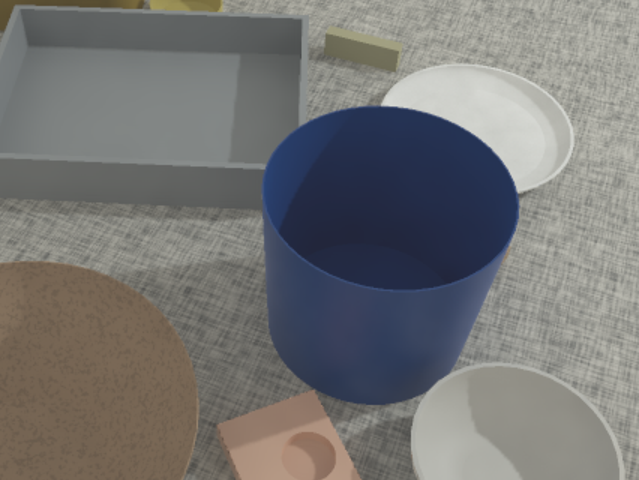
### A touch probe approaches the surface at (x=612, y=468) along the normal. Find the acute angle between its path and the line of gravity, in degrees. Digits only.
74

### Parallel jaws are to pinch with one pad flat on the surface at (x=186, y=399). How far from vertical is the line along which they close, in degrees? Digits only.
61

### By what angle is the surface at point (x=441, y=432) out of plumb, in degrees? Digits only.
48

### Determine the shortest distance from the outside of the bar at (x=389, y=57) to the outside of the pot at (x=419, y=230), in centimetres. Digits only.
21.8

